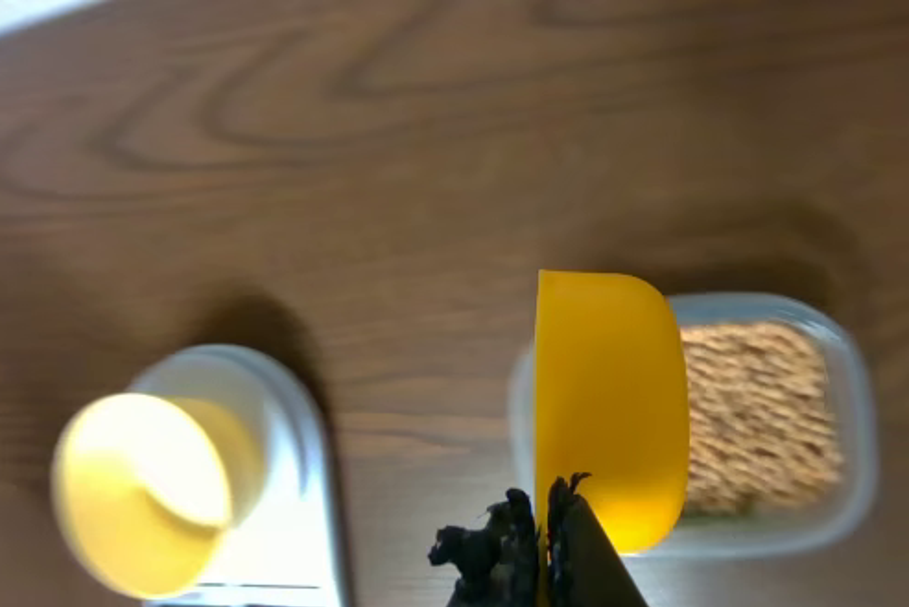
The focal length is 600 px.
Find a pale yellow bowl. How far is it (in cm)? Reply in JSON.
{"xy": [150, 506], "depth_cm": 38.6}
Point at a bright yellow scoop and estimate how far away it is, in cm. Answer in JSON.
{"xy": [616, 449], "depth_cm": 11.0}
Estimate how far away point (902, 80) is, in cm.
31.4
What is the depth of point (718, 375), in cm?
29.8
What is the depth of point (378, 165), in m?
0.386
